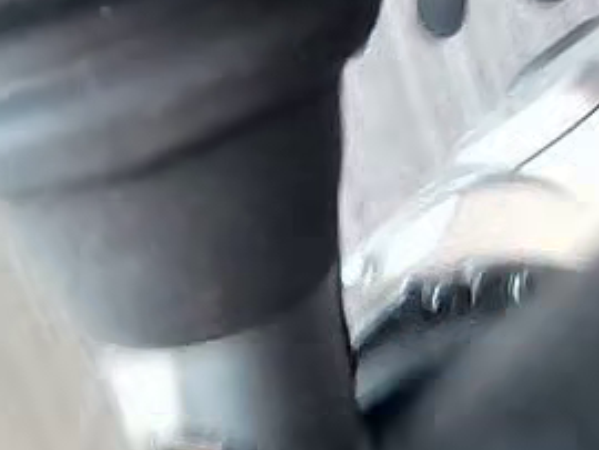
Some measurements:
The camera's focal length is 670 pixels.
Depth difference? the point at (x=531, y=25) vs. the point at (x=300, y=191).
about 41.9 cm
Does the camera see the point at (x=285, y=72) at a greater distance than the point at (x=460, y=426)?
no
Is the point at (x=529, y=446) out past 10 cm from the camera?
no
